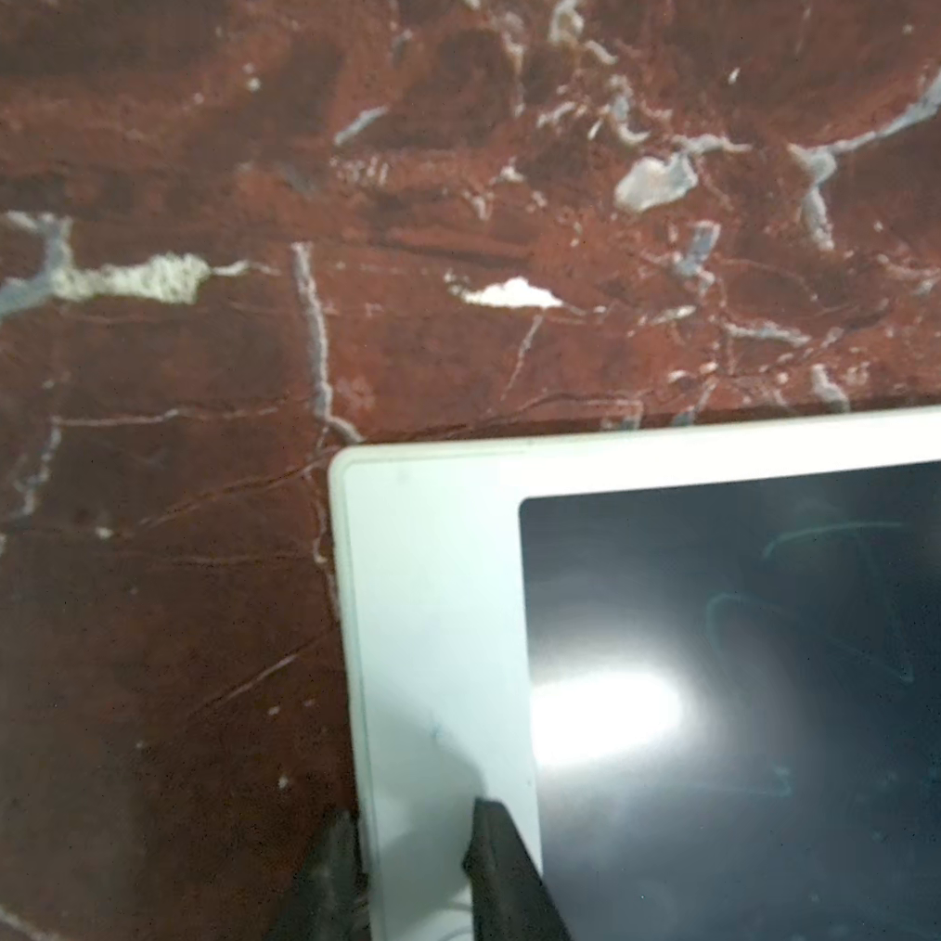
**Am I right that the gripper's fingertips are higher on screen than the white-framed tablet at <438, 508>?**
No.

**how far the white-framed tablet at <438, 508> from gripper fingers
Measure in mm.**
Approximately 46 mm.

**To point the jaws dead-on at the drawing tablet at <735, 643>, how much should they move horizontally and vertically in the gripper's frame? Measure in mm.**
53 mm to the right, 20 mm up.

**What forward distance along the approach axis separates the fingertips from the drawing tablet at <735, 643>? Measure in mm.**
Approximately 16 mm.

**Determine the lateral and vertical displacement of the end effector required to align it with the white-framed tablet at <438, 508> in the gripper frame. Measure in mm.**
4 mm to the right, 42 mm up.

